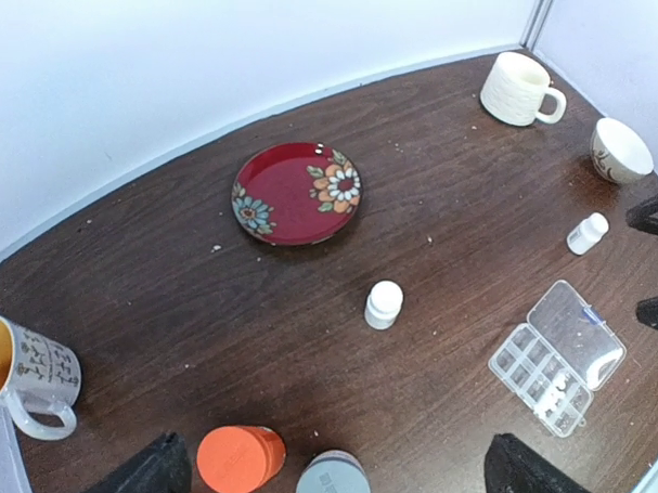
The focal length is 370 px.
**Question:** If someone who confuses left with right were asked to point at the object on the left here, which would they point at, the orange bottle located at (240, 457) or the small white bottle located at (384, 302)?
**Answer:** The small white bottle

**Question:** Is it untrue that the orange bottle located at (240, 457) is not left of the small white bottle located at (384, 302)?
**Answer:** Yes

